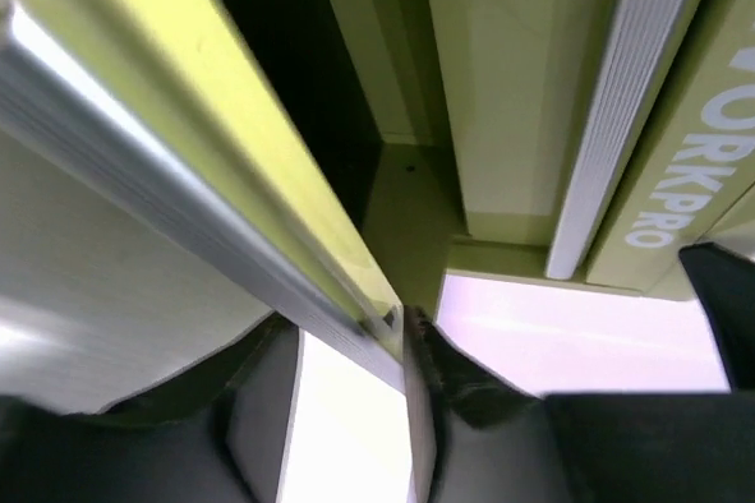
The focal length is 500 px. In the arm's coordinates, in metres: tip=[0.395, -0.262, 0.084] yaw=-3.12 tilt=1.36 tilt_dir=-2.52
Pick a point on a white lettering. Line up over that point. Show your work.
White lettering: at (750, 139)
Going straight down, the gripper lands at: (157, 293)
Offset right in the image ≈ 0.021 m
Offset up in the image ≈ 0.052 m
Image right, in the arm's axes = (cos(yaw), sin(yaw)) = (cos(-3.12), sin(-3.12)) = (-1.000, -0.022)
Image up, in the arm's axes = (-sin(yaw), cos(yaw)) = (0.022, -1.000)
Move = offset right · image right + offset up · image up = 0.021 · (-1.000, -0.022) + 0.052 · (0.022, -1.000) = (-0.020, -0.052) m
New position = tip + move = (0.395, -0.262) + (-0.020, -0.052) = (0.375, -0.314) m
Distance to move = √((-0.020)² + (-0.052)²) = 0.056 m
Lined up before the move (within 0.02 m)? 0.056 ≥ 0.02, so no
